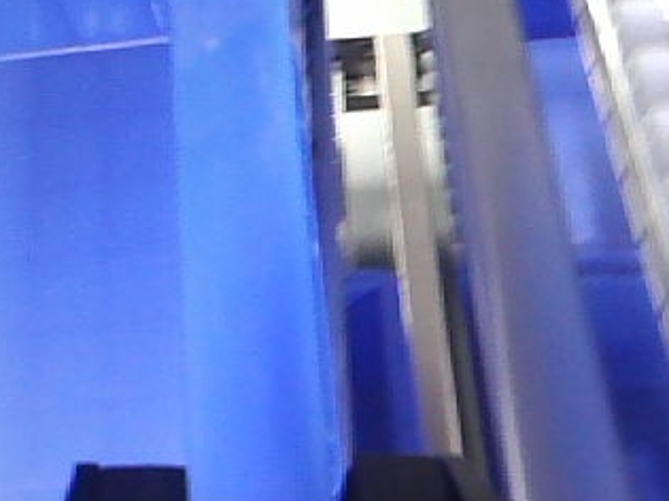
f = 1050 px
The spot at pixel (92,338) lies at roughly 29 centimeters from the camera.
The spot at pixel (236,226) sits 10 centimeters from the camera.
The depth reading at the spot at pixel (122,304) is 30 centimeters.
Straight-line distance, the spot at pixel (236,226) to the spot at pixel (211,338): 1 centimeter.
